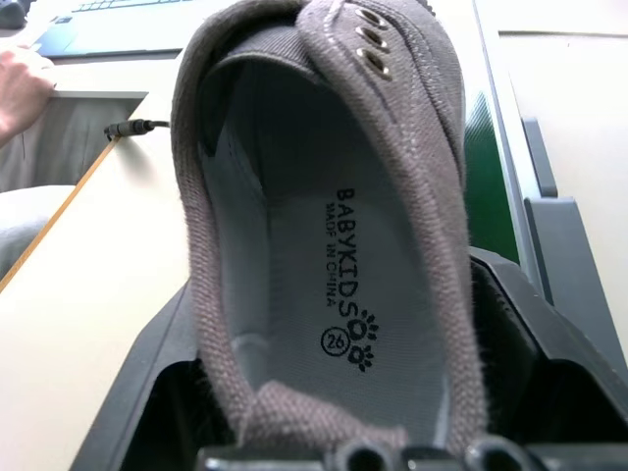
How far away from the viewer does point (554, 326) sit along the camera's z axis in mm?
61

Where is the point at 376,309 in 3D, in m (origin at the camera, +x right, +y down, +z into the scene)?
(0.014, 0.017, 0.091)

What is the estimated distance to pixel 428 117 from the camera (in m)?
0.069

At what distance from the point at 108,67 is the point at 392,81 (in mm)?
407

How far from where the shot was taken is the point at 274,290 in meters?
0.100

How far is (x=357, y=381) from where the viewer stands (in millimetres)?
88

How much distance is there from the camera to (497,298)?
68 millimetres

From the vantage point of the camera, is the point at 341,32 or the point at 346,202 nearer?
the point at 341,32

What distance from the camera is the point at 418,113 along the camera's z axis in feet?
0.220

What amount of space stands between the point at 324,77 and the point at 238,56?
0.59 inches

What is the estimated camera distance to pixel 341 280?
9.9cm

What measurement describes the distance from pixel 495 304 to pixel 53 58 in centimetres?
53.4

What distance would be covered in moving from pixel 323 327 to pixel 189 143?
0.178 feet

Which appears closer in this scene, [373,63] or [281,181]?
[373,63]

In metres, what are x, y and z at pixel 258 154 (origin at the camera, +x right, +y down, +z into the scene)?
(-0.014, -0.020, 0.094)

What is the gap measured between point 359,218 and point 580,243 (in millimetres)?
76

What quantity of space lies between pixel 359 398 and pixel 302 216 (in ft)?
0.155

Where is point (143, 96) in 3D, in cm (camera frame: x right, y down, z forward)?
(-15.0, -12.3, 33.1)

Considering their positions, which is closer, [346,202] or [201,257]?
[201,257]

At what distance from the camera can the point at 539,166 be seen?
0.469 ft

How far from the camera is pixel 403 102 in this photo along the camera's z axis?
0.065 meters
